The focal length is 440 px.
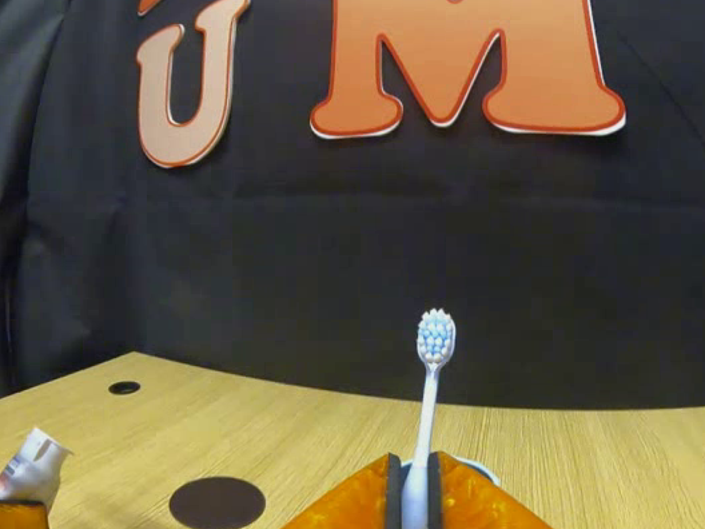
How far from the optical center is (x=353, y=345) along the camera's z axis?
59.8 cm

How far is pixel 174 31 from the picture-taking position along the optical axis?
633 millimetres

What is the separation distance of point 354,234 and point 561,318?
0.945 ft

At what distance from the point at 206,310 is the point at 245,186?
25.8cm

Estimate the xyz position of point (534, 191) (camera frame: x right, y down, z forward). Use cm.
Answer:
(20.2, -9.5, 44.1)

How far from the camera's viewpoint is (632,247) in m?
0.407

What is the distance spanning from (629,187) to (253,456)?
55.0 cm

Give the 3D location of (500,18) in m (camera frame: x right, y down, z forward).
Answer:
(0.159, -0.328, 0.397)

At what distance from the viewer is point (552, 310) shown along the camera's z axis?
46.8 centimetres

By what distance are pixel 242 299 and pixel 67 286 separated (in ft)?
1.429

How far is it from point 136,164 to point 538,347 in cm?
77.0

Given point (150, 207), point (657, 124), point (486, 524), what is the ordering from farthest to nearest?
1. point (150, 207)
2. point (657, 124)
3. point (486, 524)

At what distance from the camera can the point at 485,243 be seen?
0.482 metres

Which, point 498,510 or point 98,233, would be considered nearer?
point 498,510

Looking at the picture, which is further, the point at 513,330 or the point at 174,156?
the point at 174,156

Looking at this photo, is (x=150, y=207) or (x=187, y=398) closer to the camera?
(x=187, y=398)

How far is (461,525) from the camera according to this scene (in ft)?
0.291

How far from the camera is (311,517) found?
0.098 meters

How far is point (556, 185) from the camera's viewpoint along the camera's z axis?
1.406 ft

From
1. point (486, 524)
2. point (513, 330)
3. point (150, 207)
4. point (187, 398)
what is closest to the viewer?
point (486, 524)

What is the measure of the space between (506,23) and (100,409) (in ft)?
2.631

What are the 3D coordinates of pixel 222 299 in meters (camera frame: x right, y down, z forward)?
(-0.218, 0.065, 0.686)

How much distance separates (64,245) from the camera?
0.748m
